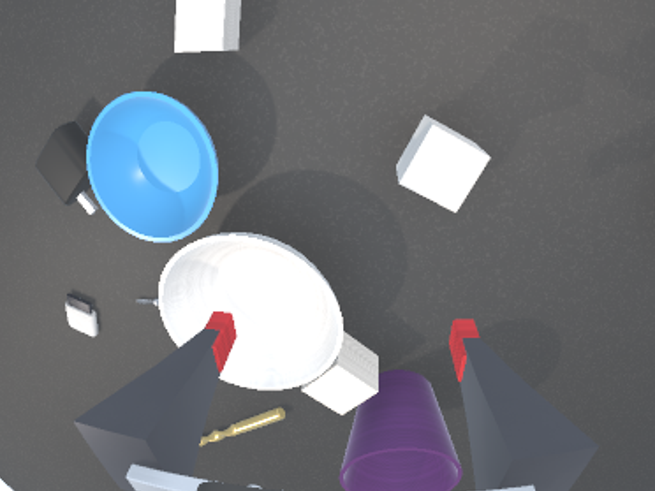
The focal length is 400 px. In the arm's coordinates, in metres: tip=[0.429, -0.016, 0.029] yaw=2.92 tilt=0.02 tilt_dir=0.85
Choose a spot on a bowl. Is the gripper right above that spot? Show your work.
Bowl: pixel (261, 305)
Spot straight below the gripper: (352, 236)
Error right in the picture: about -0.063 m
Error up in the picture: about -0.053 m
Picture right, in the arm's axes = (cos(yaw), sin(yaw)) = (cos(2.92), sin(2.92)) = (-0.976, 0.220)
Picture up, in the arm's axes = (-sin(yaw), cos(yaw)) = (-0.220, -0.976)
Move = error right * picture right + error up * picture up = -0.063 * (-0.976, 0.220) + (-0.053) * (-0.220, -0.976) = (0.073, 0.038) m
Target = tip + move = (0.429, -0.016) + (0.073, 0.038) = (0.502, 0.022) m
Length of the move = sqrt(0.073^2 + 0.038^2) = 0.082 m
Lined up (within 0.02 m)? 0.082 >= 0.02, so no
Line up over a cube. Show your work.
Cube: pixel (441, 164)
Spot straight below the gripper: (352, 236)
Error right in the picture: about 0.045 m
Error up in the picture: about 0.057 m
Picture right, in the arm's axes = (cos(yaw), sin(yaw)) = (cos(2.92), sin(2.92)) = (-0.976, 0.220)
Picture up, in the arm's axes = (-sin(yaw), cos(yaw)) = (-0.220, -0.976)
Move = error right * picture right + error up * picture up = 0.045 * (-0.976, 0.220) + 0.057 * (-0.220, -0.976) = (-0.056, -0.046) m
Target = tip + move = (0.429, -0.016) + (-0.056, -0.046) = (0.373, -0.062) m
Length of the move = sqrt((-0.056)^2 + (-0.046)^2) = 0.072 m
Lined up to begin with (within 0.02 m)? 0.072 >= 0.02, so no
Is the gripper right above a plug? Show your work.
Plug: pixel (67, 166)
Spot straight below the gripper: (352, 236)
Error right in the picture: about -0.181 m
Error up in the picture: about 0.057 m
Picture right, in the arm's axes = (cos(yaw), sin(yaw)) = (cos(2.92), sin(2.92)) = (-0.976, 0.220)
Picture up, in the arm's axes = (-sin(yaw), cos(yaw)) = (-0.220, -0.976)
Move = error right * picture right + error up * picture up = -0.181 * (-0.976, 0.220) + 0.057 * (-0.220, -0.976) = (0.164, -0.095) m
Target = tip + move = (0.429, -0.016) + (0.164, -0.095) = (0.593, -0.111) m
Length of the move = sqrt(0.164^2 + (-0.095)^2) = 0.190 m
Lined up (within 0.02 m)? 0.190 >= 0.02, so no
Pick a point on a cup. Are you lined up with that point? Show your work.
Cup: pixel (400, 428)
Spot straight below the gripper: (352, 236)
Error right in the picture: about 0.034 m
Error up in the picture: about -0.104 m
Picture right, in the arm's axes = (cos(yaw), sin(yaw)) = (cos(2.92), sin(2.92)) = (-0.976, 0.220)
Picture up, in the arm's axes = (-sin(yaw), cos(yaw)) = (-0.220, -0.976)
Move = error right * picture right + error up * picture up = 0.034 * (-0.976, 0.220) + (-0.104) * (-0.220, -0.976) = (-0.010, 0.109) m
Target = tip + move = (0.429, -0.016) + (-0.010, 0.109) = (0.419, 0.093) m
Length of the move = sqrt((-0.010)^2 + 0.109^2) = 0.109 m
Lined up (within 0.02 m)? 0.109 >= 0.02, so no
